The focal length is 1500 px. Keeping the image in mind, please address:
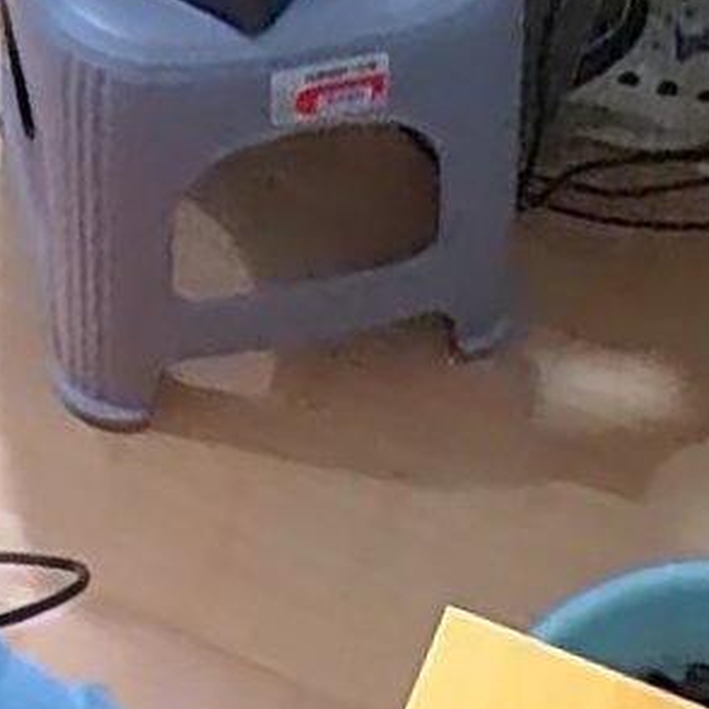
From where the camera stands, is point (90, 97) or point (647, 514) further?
point (647, 514)

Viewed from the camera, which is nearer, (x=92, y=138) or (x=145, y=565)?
(x=92, y=138)

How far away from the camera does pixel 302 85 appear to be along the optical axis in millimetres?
726

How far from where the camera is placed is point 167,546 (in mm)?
891

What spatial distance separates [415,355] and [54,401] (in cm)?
22.6

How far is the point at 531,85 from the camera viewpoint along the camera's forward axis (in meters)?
0.809

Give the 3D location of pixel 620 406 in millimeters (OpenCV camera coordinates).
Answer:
(170, 34, 973)

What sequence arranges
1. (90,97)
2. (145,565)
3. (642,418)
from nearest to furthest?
(90,97) → (145,565) → (642,418)

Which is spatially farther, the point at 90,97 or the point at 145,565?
the point at 145,565

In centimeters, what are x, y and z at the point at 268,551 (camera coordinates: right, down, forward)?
(-5.2, 11.9, 89.9)

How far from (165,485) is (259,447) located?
0.064 meters

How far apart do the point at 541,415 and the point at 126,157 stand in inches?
13.27

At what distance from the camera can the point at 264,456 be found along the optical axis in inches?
36.04

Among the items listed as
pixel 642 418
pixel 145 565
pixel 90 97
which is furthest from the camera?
pixel 642 418

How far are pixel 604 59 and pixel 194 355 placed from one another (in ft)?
1.220

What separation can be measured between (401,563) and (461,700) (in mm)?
548

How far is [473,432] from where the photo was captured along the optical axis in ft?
3.077

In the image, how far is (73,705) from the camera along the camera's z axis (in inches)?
16.34

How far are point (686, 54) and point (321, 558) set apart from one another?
17.29 inches

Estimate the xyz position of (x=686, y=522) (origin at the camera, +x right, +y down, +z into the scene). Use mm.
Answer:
(205, 105, 941)

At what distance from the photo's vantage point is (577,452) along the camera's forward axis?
95.2cm

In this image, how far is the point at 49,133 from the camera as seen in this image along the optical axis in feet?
2.596

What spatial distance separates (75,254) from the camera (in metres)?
0.827
